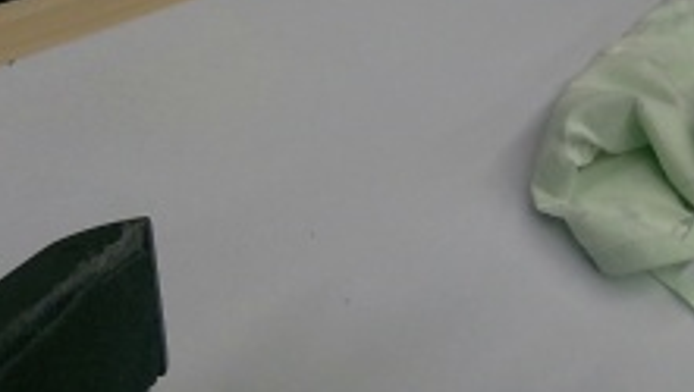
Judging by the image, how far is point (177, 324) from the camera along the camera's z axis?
0.243 metres

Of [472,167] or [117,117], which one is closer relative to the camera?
[472,167]

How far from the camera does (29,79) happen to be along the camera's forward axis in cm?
34.3

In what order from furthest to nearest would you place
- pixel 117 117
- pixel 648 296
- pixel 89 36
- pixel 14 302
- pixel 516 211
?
pixel 89 36, pixel 117 117, pixel 516 211, pixel 648 296, pixel 14 302

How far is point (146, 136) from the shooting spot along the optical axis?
0.313 m

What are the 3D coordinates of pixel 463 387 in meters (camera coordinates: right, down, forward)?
(0.039, 0.063, 0.222)

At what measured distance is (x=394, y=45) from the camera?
1.179 feet

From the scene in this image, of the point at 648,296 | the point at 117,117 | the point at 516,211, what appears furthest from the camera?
the point at 117,117

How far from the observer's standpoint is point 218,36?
0.369m

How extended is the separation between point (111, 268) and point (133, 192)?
0.218m

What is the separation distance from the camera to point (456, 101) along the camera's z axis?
32.6 cm

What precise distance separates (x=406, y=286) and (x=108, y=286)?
0.591 feet

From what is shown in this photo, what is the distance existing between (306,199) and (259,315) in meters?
0.058

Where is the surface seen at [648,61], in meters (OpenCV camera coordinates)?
(0.134, -0.060, 0.288)

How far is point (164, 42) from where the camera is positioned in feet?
1.195

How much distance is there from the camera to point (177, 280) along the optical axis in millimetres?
257

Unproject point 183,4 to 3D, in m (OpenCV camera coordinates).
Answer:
(-0.088, -0.106, 0.390)

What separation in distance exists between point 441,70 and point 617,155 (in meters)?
0.110

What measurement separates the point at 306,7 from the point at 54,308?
13.25 inches

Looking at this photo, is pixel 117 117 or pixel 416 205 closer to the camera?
pixel 416 205

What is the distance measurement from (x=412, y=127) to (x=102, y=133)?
13.7 centimetres

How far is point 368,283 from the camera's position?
0.253m

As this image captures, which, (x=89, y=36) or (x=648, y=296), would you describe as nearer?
(x=648, y=296)
